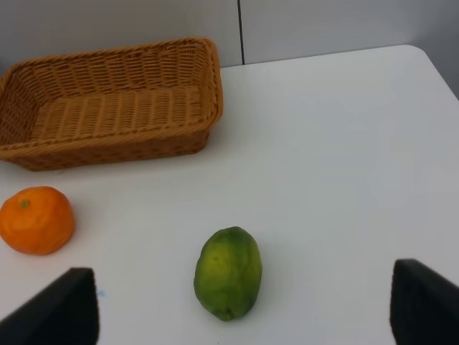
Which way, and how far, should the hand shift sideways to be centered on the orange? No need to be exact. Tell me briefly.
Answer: 194 mm to the left, approximately.
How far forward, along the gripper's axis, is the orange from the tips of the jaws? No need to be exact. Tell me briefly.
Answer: Roughly 288 mm.
